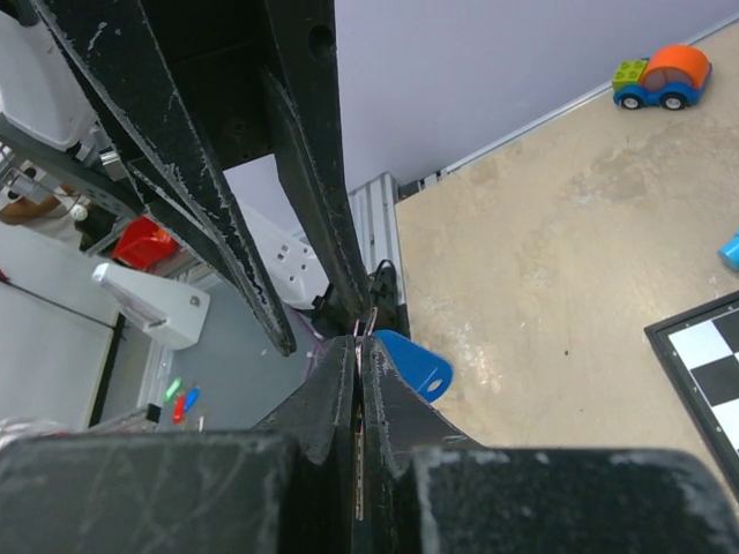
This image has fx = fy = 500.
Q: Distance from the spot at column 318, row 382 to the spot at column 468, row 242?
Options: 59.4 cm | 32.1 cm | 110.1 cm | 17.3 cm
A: 59.4 cm
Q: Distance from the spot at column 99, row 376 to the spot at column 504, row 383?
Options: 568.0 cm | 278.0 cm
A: 278.0 cm
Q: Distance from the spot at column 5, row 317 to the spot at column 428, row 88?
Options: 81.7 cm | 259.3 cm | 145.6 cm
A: 259.3 cm
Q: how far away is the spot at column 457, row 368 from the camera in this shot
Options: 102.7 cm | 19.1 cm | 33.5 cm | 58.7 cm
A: 58.7 cm
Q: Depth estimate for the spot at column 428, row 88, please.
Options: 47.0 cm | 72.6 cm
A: 72.6 cm
